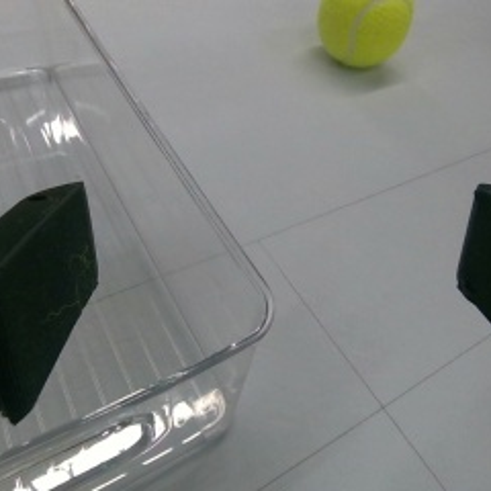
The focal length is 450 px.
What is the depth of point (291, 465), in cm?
15.2
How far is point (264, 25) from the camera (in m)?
0.36
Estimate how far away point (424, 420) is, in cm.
16.9
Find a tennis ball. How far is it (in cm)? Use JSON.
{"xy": [363, 25], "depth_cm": 29.3}
